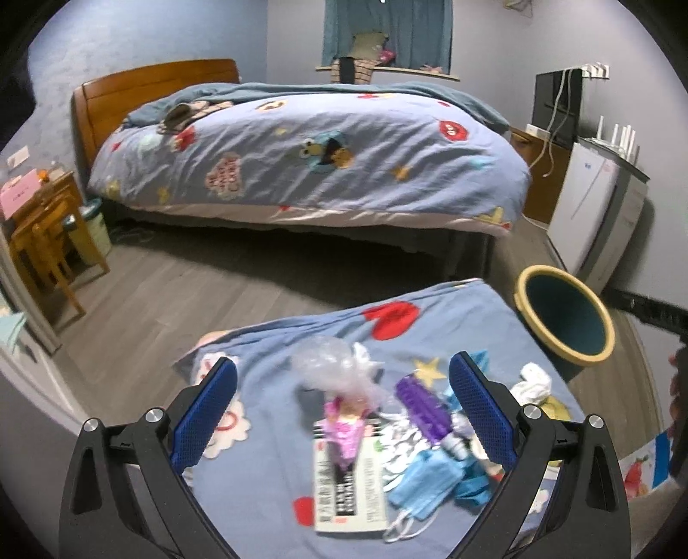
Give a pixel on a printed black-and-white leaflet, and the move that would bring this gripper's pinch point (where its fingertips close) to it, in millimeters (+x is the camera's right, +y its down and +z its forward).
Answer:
(348, 495), offset (5, 170, 67)

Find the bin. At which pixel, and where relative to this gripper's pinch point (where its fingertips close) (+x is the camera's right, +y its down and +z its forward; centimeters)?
(566,318), offset (53.6, 4.9, 34.0)

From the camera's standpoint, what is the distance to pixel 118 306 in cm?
70.7

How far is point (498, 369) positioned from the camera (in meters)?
0.33

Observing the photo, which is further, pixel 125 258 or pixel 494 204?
pixel 125 258

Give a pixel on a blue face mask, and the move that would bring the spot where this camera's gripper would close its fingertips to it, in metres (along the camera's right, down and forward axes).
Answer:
(424, 480), offset (0.080, 0.161, 0.073)

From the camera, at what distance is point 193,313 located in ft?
2.32

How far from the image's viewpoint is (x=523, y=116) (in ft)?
6.50

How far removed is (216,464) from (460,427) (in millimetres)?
279

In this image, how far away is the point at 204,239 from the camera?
99.5 cm

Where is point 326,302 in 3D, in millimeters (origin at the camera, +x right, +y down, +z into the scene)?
(-51, 53, 752)

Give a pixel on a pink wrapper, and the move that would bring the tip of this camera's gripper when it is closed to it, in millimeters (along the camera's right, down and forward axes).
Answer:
(344, 434), offset (0, 115, 103)

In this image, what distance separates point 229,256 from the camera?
35.80 inches

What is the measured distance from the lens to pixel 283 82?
8.332ft

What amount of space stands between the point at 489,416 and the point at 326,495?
21.8 centimetres

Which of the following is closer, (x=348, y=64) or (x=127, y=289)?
(x=127, y=289)

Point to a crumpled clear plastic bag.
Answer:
(331, 366)

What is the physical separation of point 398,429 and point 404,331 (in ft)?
0.50

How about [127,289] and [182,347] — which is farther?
[127,289]

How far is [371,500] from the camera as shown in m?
0.19

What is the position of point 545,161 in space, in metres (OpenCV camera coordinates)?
(1.101, -0.674, 1.019)

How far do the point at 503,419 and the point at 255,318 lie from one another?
704 millimetres

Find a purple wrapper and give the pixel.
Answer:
(424, 409)
